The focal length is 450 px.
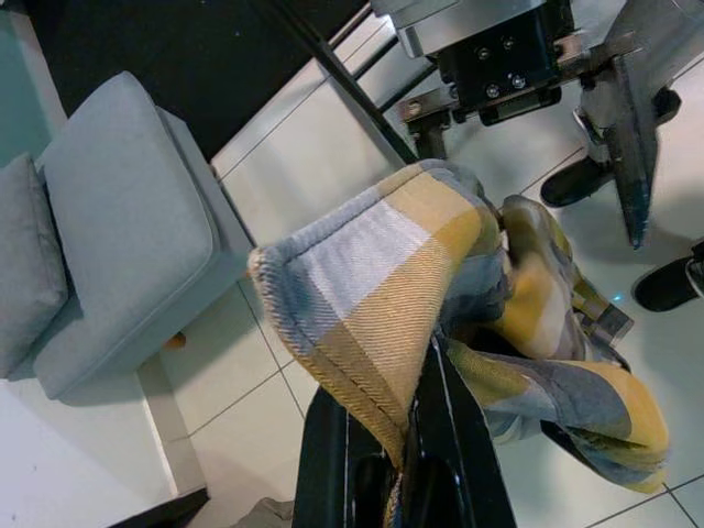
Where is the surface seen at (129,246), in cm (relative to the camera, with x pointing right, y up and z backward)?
(-41.9, 2.5, -83.9)

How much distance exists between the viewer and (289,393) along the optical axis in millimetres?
1031

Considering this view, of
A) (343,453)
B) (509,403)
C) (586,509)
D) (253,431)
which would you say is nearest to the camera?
(343,453)

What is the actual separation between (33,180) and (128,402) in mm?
564

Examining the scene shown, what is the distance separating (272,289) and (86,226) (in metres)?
0.969

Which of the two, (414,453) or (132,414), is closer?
(414,453)

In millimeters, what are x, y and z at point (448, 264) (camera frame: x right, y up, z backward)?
(19, -1, -90)

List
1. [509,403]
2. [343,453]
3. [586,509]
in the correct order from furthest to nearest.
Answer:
[586,509] → [509,403] → [343,453]

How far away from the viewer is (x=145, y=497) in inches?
39.03

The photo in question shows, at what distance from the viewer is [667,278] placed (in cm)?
72.3

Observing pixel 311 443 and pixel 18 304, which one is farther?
pixel 18 304

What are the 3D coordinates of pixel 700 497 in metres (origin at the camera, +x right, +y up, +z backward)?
(0.554, -0.378, -0.702)

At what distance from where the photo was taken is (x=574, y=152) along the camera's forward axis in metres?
0.887

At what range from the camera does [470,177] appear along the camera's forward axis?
0.421 feet

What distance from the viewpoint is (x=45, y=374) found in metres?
0.879

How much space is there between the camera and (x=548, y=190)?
894mm

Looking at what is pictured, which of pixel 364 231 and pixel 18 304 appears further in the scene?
pixel 18 304

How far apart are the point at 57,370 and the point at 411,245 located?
100.2 centimetres

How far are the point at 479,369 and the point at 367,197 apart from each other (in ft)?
0.163

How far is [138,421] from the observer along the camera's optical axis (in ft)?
3.608

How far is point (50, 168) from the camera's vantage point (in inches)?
37.30
